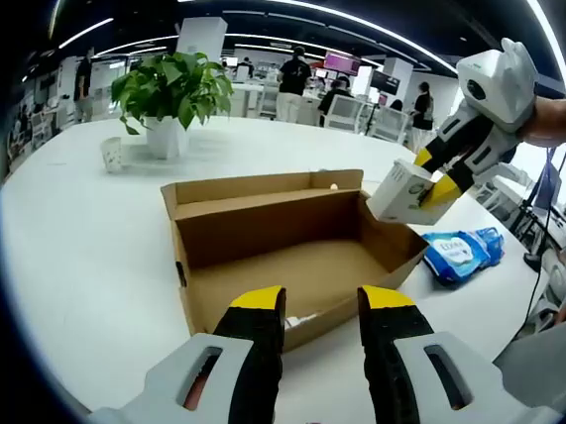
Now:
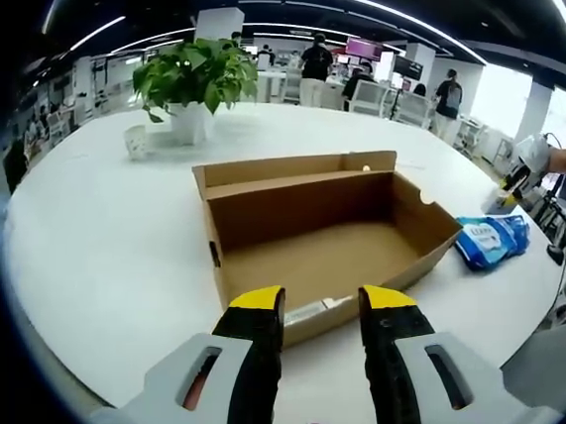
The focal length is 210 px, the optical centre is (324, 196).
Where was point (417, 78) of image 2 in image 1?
[394, 93]
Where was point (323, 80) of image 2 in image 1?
[300, 94]
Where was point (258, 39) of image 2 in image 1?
[239, 50]
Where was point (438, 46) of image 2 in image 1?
[416, 60]
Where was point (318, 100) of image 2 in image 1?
[294, 114]
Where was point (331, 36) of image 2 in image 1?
[311, 49]
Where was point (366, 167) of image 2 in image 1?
[333, 186]
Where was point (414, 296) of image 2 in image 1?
hidden
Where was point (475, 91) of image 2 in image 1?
[451, 105]
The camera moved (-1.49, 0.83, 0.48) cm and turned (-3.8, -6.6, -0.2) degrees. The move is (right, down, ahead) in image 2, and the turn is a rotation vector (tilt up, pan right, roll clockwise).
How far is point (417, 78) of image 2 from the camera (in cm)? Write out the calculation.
In image 1: (394, 93)
Lens distortion: too large to triangulate
Estimated depth ≈ 322.6 cm
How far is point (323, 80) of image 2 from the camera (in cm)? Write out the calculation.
In image 1: (300, 94)
Lens distortion: too large to triangulate
Estimated depth ≈ 259.4 cm
